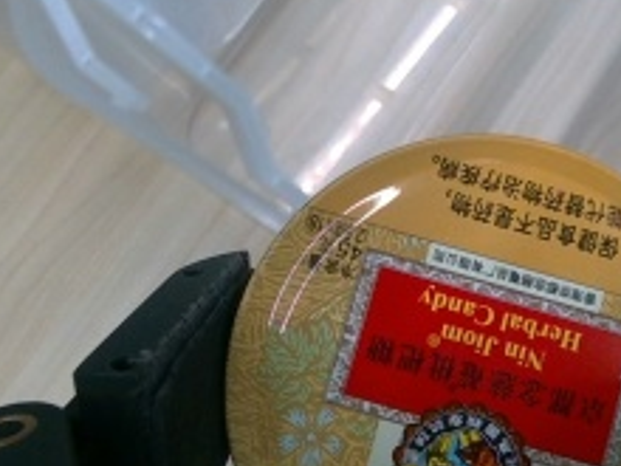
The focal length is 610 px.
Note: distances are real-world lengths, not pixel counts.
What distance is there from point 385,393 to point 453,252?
2.0 cm

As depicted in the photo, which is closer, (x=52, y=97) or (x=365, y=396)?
(x=365, y=396)

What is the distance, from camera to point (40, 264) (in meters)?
0.261

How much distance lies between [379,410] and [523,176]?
36 mm

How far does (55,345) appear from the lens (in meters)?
0.252

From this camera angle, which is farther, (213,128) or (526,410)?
(213,128)

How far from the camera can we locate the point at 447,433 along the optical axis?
76 millimetres

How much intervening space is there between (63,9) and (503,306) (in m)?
0.132

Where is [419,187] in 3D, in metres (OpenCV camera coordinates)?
(0.015, -0.006, 0.081)

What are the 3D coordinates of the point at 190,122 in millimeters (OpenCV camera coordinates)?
(-48, -45, 265)

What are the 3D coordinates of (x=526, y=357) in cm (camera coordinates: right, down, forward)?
(2.8, 1.6, 7.6)

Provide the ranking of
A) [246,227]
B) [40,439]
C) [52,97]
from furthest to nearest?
[52,97] > [246,227] > [40,439]

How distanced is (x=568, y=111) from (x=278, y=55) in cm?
12.4

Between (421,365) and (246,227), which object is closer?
(421,365)

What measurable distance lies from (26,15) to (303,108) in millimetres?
118

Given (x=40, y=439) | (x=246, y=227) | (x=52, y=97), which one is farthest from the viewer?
(x=52, y=97)

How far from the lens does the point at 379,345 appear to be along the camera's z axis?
7.9cm

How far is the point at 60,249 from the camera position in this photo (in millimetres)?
261

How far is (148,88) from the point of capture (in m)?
0.272

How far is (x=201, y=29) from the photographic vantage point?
275mm

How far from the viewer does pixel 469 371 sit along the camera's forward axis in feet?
0.252

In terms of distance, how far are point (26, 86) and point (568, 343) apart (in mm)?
265

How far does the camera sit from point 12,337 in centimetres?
25.5
